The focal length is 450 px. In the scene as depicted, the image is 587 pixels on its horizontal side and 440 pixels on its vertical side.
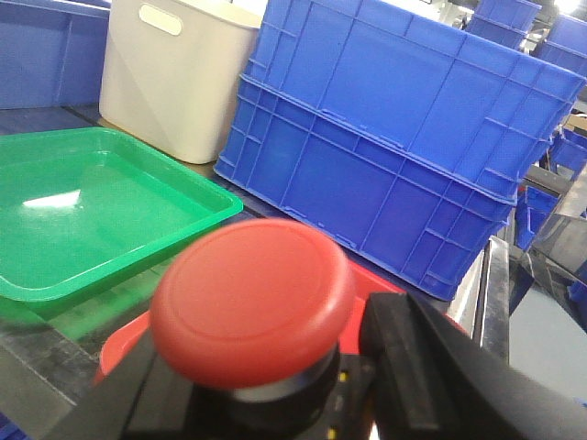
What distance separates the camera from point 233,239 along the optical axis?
0.090 metres

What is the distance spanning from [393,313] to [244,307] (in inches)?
1.67

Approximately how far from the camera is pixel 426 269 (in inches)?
24.23

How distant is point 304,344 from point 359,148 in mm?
565

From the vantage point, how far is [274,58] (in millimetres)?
645

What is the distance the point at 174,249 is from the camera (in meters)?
0.484

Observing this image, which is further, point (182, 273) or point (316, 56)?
point (316, 56)

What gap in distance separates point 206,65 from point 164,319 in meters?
0.633

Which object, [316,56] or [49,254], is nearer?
[49,254]

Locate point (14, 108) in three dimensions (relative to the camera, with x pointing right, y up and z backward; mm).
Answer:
(-421, 148, -690)

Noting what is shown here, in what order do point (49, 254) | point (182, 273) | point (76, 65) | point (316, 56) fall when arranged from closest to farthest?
1. point (182, 273)
2. point (49, 254)
3. point (316, 56)
4. point (76, 65)

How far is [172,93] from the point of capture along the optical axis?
69.2 centimetres

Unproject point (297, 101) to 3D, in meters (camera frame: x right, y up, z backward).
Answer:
(0.007, 0.149, -0.641)

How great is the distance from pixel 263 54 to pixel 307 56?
0.068 meters

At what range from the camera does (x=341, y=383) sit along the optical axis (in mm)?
94

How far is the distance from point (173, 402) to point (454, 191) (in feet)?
1.812

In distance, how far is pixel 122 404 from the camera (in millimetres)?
75

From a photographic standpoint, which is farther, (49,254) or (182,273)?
(49,254)

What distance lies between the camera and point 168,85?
691mm

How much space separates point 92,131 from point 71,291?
0.348 metres

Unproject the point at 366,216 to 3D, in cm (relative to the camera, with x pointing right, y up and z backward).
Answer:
(10.4, -1.5, -63.8)

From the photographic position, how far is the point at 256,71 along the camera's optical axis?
66.1 centimetres

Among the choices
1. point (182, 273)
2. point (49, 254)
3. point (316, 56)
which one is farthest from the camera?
point (316, 56)
